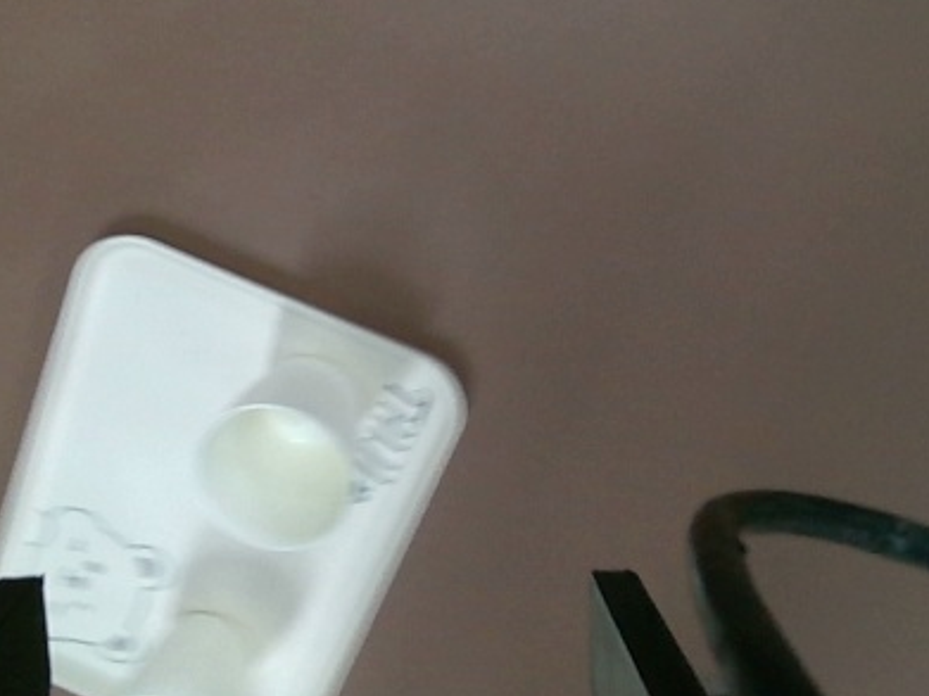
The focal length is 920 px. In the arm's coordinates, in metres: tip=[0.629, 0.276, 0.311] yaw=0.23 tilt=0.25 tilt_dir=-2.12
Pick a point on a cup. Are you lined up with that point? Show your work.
Cup: at (274, 469)
Spot straight below the gripper: (459, 192)
Offset right in the picture ≈ -0.088 m
Offset up in the picture ≈ -0.134 m
Picture right, in the arm's axes = (cos(yaw), sin(yaw)) = (cos(0.23), sin(0.23)) = (0.974, 0.228)
Picture up, in the arm's axes = (-sin(yaw), cos(yaw)) = (-0.228, 0.974)
Move = offset right × picture right + offset up × picture up = -0.088 × (0.974, 0.228) + (-0.134) × (-0.228, 0.974) = (-0.055, -0.151) m
Goal = tip + move = (0.629, 0.276) + (-0.055, -0.151) = (0.574, 0.125) m
Length of the move = √((-0.055)² + (-0.151)²) = 0.161 m
Lined up (within 0.02 m)? 0.161 ≥ 0.02, so no
